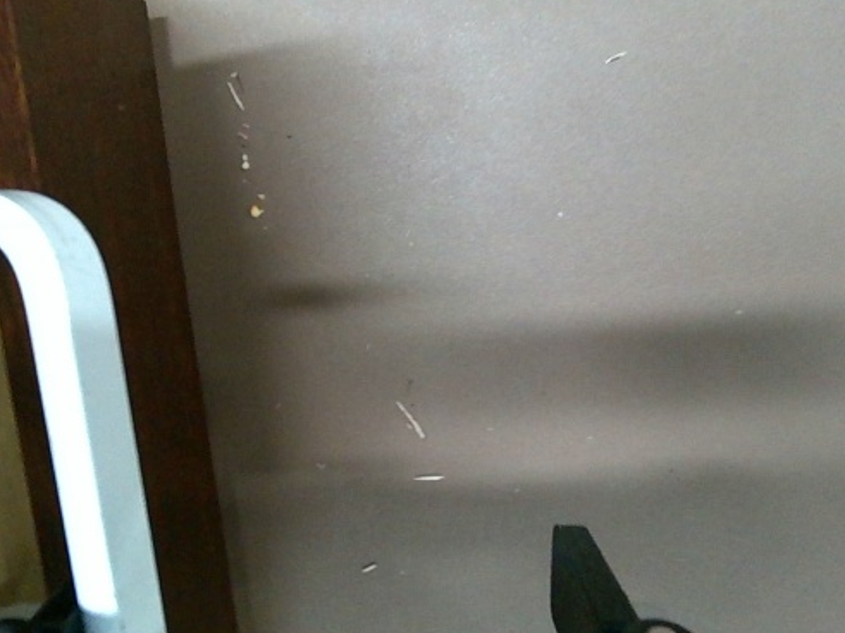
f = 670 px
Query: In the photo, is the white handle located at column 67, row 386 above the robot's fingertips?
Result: yes
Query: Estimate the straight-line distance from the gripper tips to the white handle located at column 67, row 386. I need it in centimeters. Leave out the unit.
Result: 8.4
